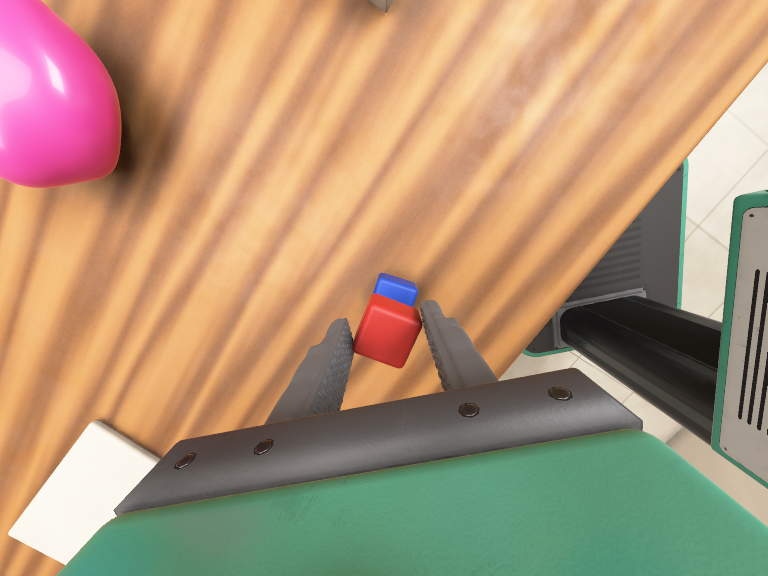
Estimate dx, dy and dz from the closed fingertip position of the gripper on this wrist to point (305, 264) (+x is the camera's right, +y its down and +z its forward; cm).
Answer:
(-7.4, -4.7, 6.5)

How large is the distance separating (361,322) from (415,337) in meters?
0.035

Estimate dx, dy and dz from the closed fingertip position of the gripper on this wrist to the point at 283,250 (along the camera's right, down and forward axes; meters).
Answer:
(-0.093, -0.060, 0.062)

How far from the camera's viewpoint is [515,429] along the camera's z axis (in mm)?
55

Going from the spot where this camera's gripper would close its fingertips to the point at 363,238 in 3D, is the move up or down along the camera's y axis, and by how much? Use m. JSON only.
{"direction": "up", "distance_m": 0.070}

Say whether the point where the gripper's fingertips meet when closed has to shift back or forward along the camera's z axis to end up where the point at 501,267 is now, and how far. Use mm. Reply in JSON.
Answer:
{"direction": "forward", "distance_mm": 63}

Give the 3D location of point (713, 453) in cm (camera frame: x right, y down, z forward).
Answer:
(127.1, 63.8, 104.4)

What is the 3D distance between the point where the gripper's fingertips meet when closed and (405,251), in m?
0.086

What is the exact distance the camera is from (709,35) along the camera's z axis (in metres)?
0.201

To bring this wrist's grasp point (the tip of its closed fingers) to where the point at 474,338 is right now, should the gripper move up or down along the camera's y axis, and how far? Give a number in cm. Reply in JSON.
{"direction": "down", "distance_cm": 2.4}

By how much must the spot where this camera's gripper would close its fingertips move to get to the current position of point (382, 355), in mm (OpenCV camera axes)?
(-3, 16, -15)

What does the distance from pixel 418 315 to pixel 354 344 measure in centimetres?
4.5

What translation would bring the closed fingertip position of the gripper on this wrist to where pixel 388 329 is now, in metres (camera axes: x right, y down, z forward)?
(0.001, -0.001, -0.019)

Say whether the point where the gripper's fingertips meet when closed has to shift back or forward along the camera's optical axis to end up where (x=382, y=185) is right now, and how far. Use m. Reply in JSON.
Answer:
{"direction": "forward", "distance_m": 0.047}

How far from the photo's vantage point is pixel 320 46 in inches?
8.11

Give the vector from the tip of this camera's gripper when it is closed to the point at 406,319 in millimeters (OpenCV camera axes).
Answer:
(12, -7, -20)

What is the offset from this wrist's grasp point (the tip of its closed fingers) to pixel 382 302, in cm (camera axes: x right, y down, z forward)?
(-0.3, -1.7, -1.4)

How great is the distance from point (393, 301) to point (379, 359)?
1.52 inches

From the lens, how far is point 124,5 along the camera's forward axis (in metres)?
0.201

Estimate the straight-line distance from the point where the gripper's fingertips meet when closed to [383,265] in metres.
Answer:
0.079
